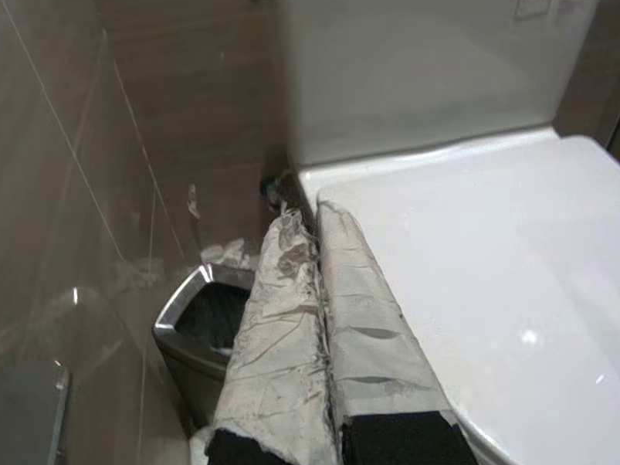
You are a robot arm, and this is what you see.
Distance of the point at x=189, y=232 from the lens, in centimetres? Leave out the unit.
120.3
Distance of the point at x=327, y=12 from the lens, in centimetres? Leave out the unit.
61.1
Distance of the point at x=507, y=242 from the lens, in centimetres? Leave out the unit.
61.4
Distance of the point at x=486, y=99 from the lens, in centimetres? Leave out the unit.
69.6
Distance of the point at x=171, y=331 from the lens, in centimetres? Leave out the unit.
75.3
Distance of the point at x=91, y=137 from the lens, in centimetres? Leave out the unit.
70.1
What depth does the camera see the point at x=608, y=441 at, in centimetres? Leave out the unit.
45.0
